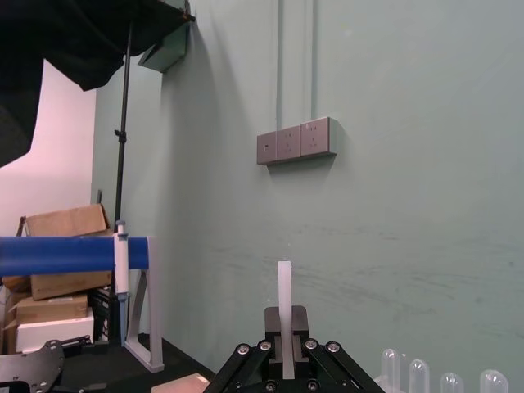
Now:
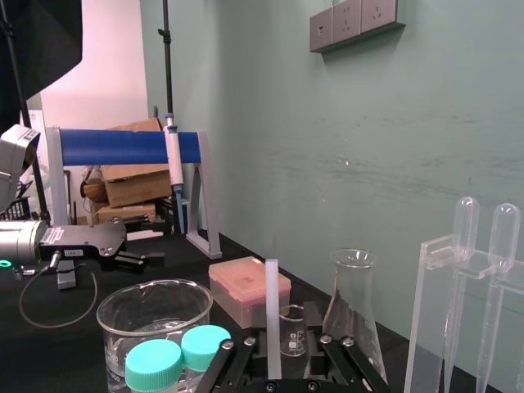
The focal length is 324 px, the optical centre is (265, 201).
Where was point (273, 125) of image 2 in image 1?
[221, 223]
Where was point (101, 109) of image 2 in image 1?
[38, 190]
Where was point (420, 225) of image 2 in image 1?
[358, 330]
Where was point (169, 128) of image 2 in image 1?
[120, 236]
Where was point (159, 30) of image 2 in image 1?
[115, 131]
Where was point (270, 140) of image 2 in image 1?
[217, 237]
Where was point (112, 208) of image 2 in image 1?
[35, 301]
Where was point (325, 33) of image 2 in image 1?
[270, 150]
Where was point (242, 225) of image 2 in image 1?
[184, 322]
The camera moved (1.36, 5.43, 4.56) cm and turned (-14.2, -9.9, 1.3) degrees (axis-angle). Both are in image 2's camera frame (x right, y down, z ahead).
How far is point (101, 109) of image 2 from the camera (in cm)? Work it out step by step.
Same point in image 1: (38, 190)
Lens distortion: small
With the camera's turn undone = (38, 190) rotated by (14.2, 9.9, -1.3) degrees = (106, 117)
Shift in y = 117 - 109 = 8 px, too small to triangulate
Depth ~ 236.9 cm
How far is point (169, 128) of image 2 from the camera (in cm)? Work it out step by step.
Same point in image 1: (120, 236)
Lens distortion: small
With the camera's turn undone = (120, 236) rotated by (14.2, 9.9, -1.3) degrees = (183, 158)
Shift in y = 158 - 128 = 30 px
Pixels from centre = 158 - 201 = -43 px
Depth = (focal length * move down - pixels from centre * move ahead) / shift = (324 * 5.43 - (-43) * 4.56) / 30 = (1759.32 - (-196.08)) / 30 = 1955.4 / 30 = 65.2 cm
